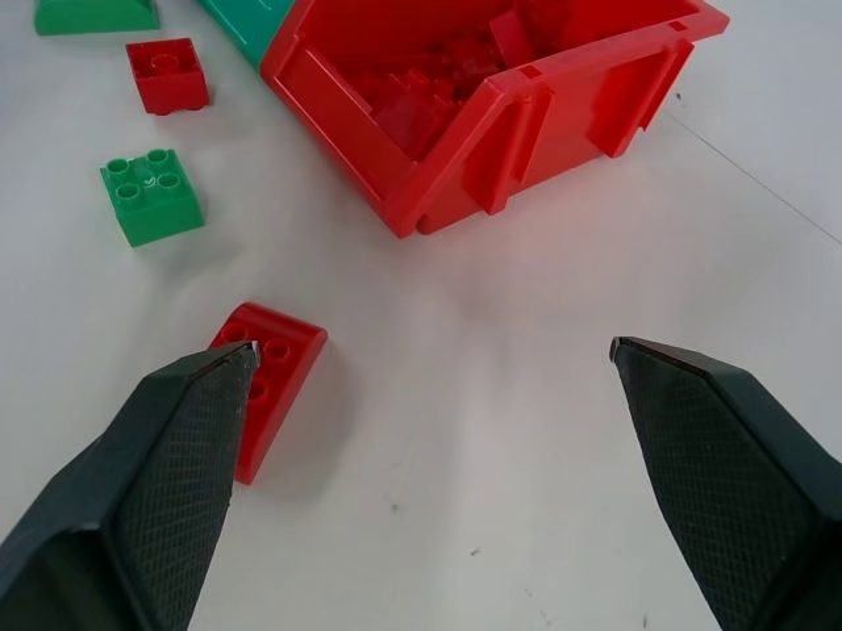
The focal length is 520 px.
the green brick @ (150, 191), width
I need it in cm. It's about 3.1 centimeters across.
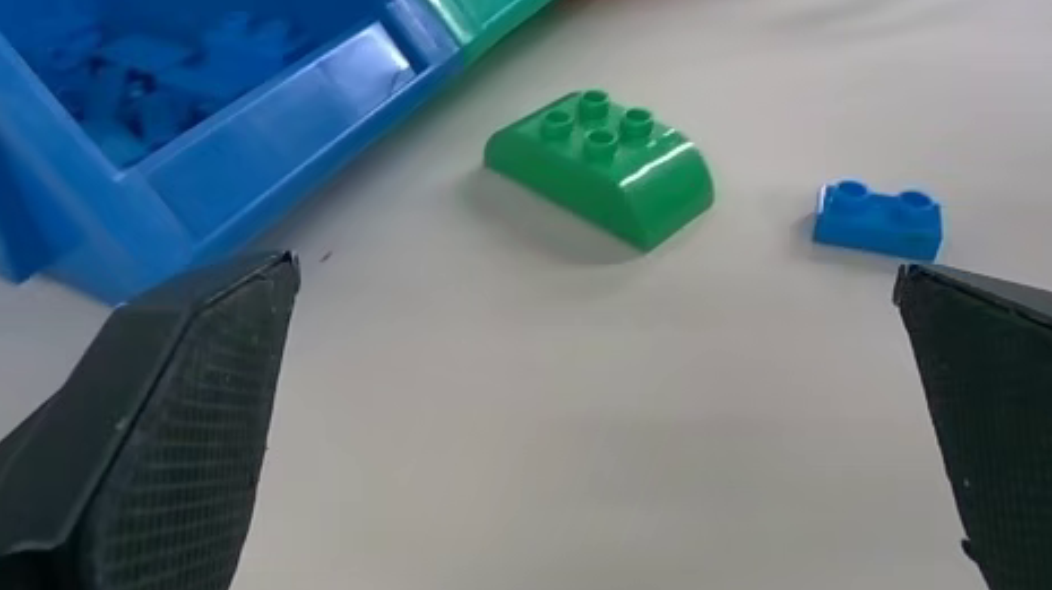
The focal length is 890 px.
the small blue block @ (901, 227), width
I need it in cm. It's about 1.6 centimeters across.
